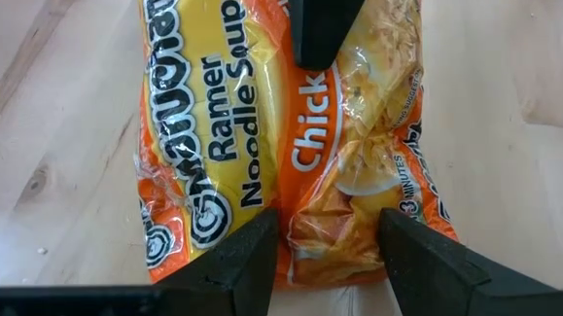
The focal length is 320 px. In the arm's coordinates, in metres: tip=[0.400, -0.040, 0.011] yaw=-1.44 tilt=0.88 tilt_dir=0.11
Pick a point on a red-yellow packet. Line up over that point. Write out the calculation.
Red-yellow packet: at (273, 134)
Going straight down, the gripper lands at: (330, 221)
Offset right in the picture ≈ -0.019 m
Offset up in the picture ≈ 0.019 m
Picture right, in the arm's axes = (cos(yaw), sin(yaw)) = (cos(-1.44), sin(-1.44)) = (0.130, -0.991)
Picture up, in the arm's axes = (-sin(yaw), cos(yaw)) = (0.991, 0.130)
Move = offset right * picture right + offset up * picture up = -0.019 * (0.130, -0.991) + 0.019 * (0.991, 0.130) = (0.016, 0.021) m
Target = tip + move = (0.400, -0.040) + (0.016, 0.021) = (0.416, -0.019) m
Length of the move = sqrt(0.016^2 + 0.021^2) = 0.026 m
Lined up before the move (within 0.02 m)? 0.026 >= 0.02, so no
